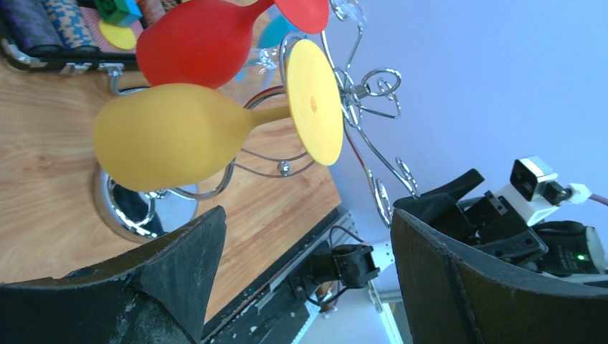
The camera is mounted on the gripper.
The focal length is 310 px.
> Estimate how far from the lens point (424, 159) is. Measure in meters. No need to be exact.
0.85
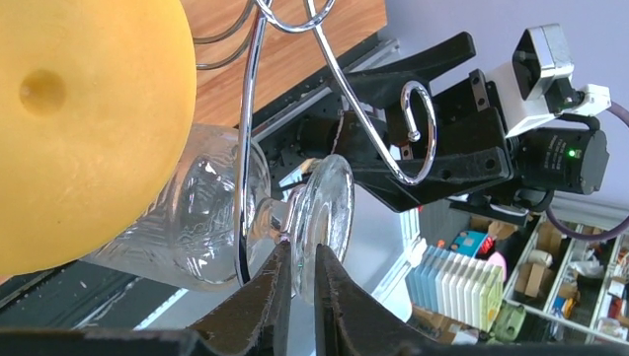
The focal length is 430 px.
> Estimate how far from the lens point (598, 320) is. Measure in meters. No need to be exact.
3.85
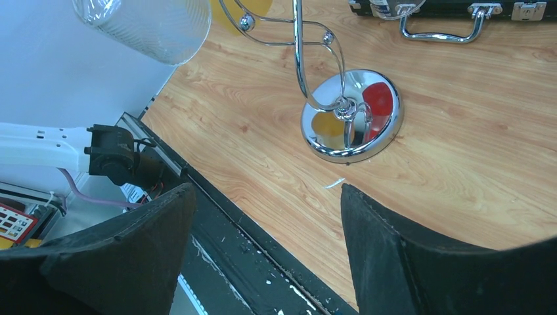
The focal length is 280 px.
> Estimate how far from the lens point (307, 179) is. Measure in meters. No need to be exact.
0.41
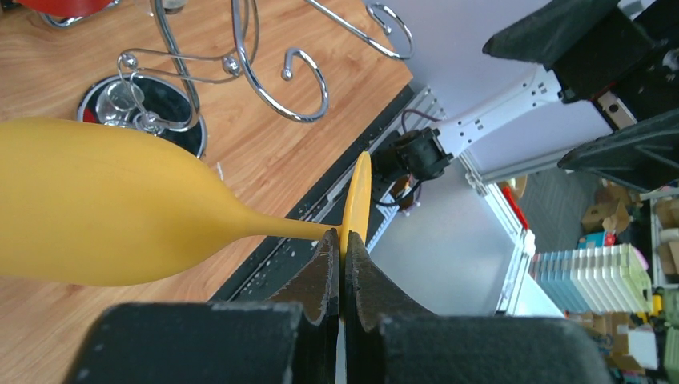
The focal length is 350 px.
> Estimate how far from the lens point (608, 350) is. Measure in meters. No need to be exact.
2.82
